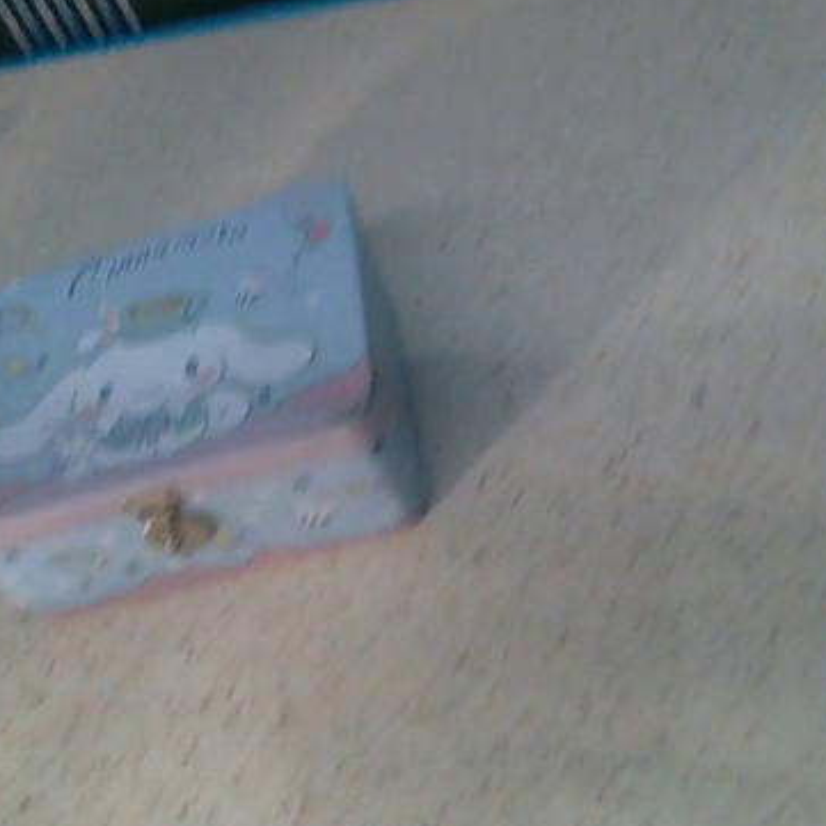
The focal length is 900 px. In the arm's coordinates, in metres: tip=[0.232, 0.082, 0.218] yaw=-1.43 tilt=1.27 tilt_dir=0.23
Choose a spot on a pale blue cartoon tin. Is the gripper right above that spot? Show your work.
Pale blue cartoon tin: at (177, 408)
Where the gripper would land: below the image
Error right in the image ≈ -0.116 m
Error up in the image ≈ 0.154 m
Image right, in the arm's axes = (cos(yaw), sin(yaw)) = (cos(-1.43), sin(-1.43)) = (0.140, -0.990)
Image up, in the arm's axes = (-sin(yaw), cos(yaw)) = (0.990, 0.140)
Move = error right × image right + error up × image up = -0.116 × (0.140, -0.990) + 0.154 × (0.990, 0.140) = (0.136, 0.136) m
New position = tip + move = (0.232, 0.082) + (0.136, 0.136) = (0.368, 0.218) m
Distance to move = √(0.136² + 0.136²) = 0.192 m
Lined up (within 0.02 m)? 0.192 ≥ 0.02, so no
